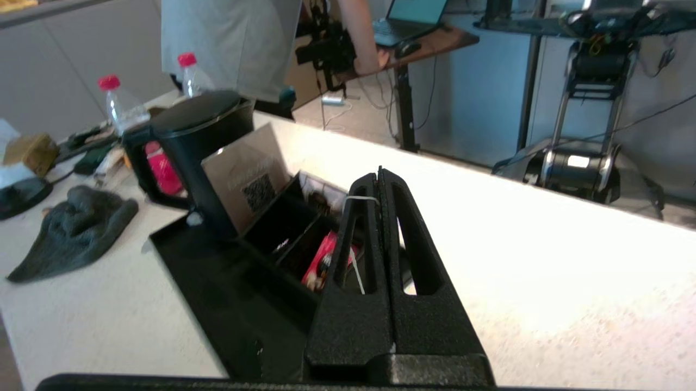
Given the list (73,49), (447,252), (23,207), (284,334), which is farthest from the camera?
(73,49)

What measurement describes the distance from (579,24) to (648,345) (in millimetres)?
944

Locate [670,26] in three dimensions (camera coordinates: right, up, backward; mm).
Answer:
(807, 426, -874)

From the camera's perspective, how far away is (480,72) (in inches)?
57.90

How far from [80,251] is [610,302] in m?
0.752

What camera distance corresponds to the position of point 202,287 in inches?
18.66

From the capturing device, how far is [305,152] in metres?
0.698

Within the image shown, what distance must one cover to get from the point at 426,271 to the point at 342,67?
1.200 meters

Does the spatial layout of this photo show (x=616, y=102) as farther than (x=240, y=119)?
Yes

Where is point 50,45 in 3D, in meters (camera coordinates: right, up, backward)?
(-1.426, 0.718, -1.660)

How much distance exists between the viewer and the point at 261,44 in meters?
1.057

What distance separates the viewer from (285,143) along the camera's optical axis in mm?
747

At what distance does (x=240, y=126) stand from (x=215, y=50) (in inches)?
27.08

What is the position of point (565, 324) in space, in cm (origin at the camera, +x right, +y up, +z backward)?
(21.5, -12.8, -34.5)

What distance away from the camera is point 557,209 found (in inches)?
18.19

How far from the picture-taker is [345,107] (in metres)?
2.628

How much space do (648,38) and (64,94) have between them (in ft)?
7.946

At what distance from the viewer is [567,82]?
1.051 meters

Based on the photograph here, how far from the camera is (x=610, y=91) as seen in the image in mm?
1003

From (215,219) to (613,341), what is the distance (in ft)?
1.587

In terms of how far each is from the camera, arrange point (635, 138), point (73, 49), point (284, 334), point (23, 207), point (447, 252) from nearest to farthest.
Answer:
point (284, 334) < point (447, 252) < point (23, 207) < point (635, 138) < point (73, 49)

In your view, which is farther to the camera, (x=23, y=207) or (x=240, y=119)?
(x=23, y=207)

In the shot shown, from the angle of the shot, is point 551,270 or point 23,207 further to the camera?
point 23,207
